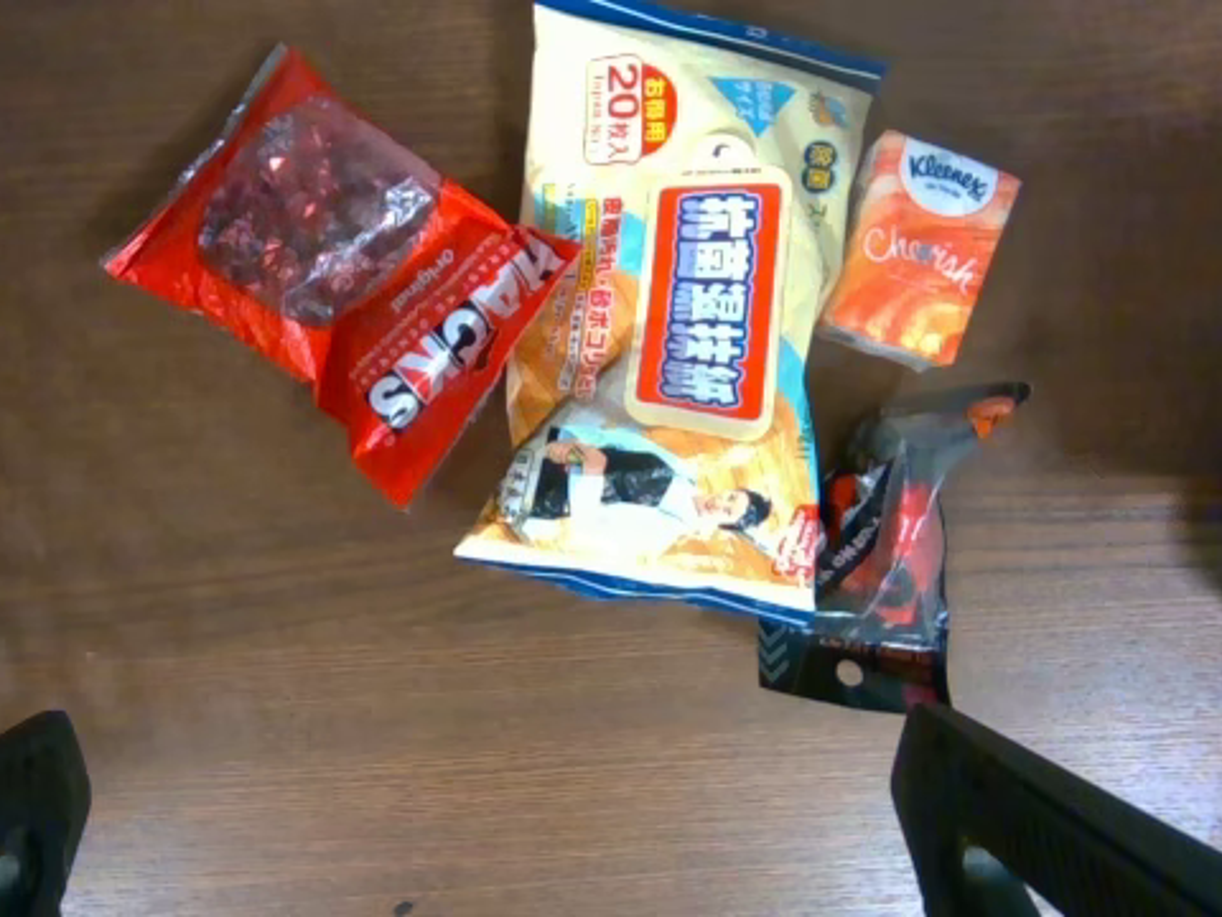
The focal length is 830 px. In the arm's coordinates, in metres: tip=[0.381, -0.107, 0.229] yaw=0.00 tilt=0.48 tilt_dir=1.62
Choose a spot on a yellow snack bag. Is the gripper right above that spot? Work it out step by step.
Yellow snack bag: at (681, 332)
Spot straight below the gripper: (504, 569)
Gap right in the image ≈ 0.061 m
Gap up in the image ≈ 0.085 m
Image right, in the arm's axes = (cos(yaw), sin(yaw)) = (cos(0.00), sin(0.00)) = (1.000, 0.000)
Image up, in the arm's axes = (-sin(yaw), cos(yaw)) = (0.000, 1.000)
Move = gap right * image right + gap up * image up = 0.061 * (1.000, 0.000) + 0.085 * (0.000, 1.000) = (0.061, 0.085) m
Goal = tip + move = (0.381, -0.107) + (0.061, 0.085) = (0.442, -0.022) m
Length of the move = sqrt(0.061^2 + 0.085^2) = 0.105 m
Lined up (within 0.02 m)? 0.105 >= 0.02, so no
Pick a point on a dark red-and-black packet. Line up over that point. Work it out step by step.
Dark red-and-black packet: at (879, 551)
Spot straight below the gripper: (504, 569)
Gap right in the image ≈ 0.134 m
Gap up in the image ≈ 0.008 m
Image right, in the arm's axes = (cos(yaw), sin(yaw)) = (cos(0.00), sin(0.00)) = (1.000, 0.000)
Image up, in the arm's axes = (-sin(yaw), cos(yaw)) = (0.000, 1.000)
Move = gap right * image right + gap up * image up = 0.134 * (1.000, 0.000) + 0.008 * (0.000, 1.000) = (0.134, 0.008) m
Goal = tip + move = (0.381, -0.107) + (0.134, 0.008) = (0.515, -0.099) m
Length of the move = sqrt(0.134^2 + 0.008^2) = 0.134 m
Lined up already (within 0.02 m)? 0.134 >= 0.02, so no
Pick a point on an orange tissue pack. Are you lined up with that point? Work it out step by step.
Orange tissue pack: at (917, 240)
Spot straight below the gripper: (504, 569)
Gap right in the image ≈ 0.149 m
Gap up in the image ≈ 0.121 m
Image right, in the arm's axes = (cos(yaw), sin(yaw)) = (cos(0.00), sin(0.00)) = (1.000, 0.000)
Image up, in the arm's axes = (-sin(yaw), cos(yaw)) = (0.000, 1.000)
Move = gap right * image right + gap up * image up = 0.149 * (1.000, 0.000) + 0.121 * (0.000, 1.000) = (0.149, 0.121) m
Goal = tip + move = (0.381, -0.107) + (0.149, 0.121) = (0.530, 0.014) m
Length of the move = sqrt(0.149^2 + 0.121^2) = 0.192 m
Lined up (within 0.02 m)? 0.192 >= 0.02, so no
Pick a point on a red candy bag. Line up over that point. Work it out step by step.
Red candy bag: at (347, 268)
Spot straight below the gripper: (504, 569)
Gap right in the image ≈ -0.059 m
Gap up in the image ≈ 0.109 m
Image right, in the arm's axes = (cos(yaw), sin(yaw)) = (cos(0.00), sin(0.00)) = (1.000, 0.000)
Image up, in the arm's axes = (-sin(yaw), cos(yaw)) = (0.000, 1.000)
Move = gap right * image right + gap up * image up = -0.059 * (1.000, 0.000) + 0.109 * (0.000, 1.000) = (-0.059, 0.109) m
Goal = tip + move = (0.381, -0.107) + (-0.059, 0.109) = (0.322, 0.002) m
Length of the move = sqrt((-0.059)^2 + 0.109^2) = 0.124 m
Lined up already (within 0.02 m)? 0.124 >= 0.02, so no
